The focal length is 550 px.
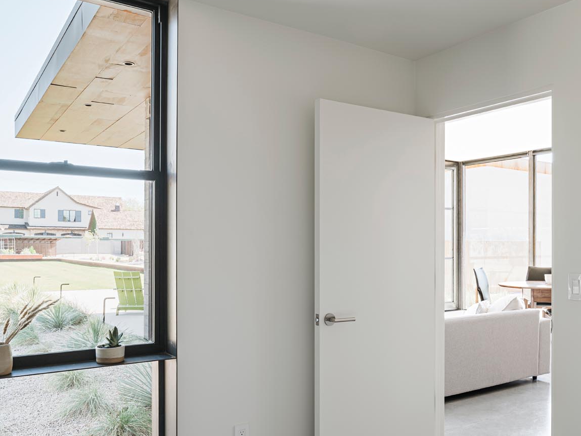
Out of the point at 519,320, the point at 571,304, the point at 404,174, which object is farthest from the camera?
the point at 519,320

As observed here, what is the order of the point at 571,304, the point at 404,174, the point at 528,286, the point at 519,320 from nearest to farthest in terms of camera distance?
the point at 571,304
the point at 404,174
the point at 519,320
the point at 528,286

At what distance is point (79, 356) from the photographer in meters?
2.40

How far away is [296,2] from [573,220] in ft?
5.29

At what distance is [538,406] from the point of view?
423 centimetres

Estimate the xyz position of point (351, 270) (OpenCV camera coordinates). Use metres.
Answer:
(0.32, 0.28, 2.89)

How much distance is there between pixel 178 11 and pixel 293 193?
3.27 ft

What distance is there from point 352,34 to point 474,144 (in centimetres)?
458

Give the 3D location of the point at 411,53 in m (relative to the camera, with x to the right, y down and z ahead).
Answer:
(0.71, -0.95, 3.35)

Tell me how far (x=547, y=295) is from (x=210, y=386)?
564 centimetres

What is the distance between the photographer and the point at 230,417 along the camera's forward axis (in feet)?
8.55

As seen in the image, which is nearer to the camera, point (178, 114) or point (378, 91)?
point (178, 114)

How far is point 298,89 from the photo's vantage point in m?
2.97

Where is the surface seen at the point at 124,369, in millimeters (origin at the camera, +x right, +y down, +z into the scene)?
(-775, 710, 2545)

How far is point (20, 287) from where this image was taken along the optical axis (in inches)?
90.6

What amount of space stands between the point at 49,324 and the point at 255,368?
964mm

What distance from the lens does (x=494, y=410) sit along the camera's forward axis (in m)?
4.15

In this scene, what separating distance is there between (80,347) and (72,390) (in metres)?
0.19

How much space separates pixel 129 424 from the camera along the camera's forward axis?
2.55 m

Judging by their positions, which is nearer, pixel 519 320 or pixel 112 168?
pixel 112 168

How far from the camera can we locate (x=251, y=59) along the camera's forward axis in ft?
9.23

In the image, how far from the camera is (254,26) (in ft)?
9.31

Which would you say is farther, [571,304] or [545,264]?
[545,264]
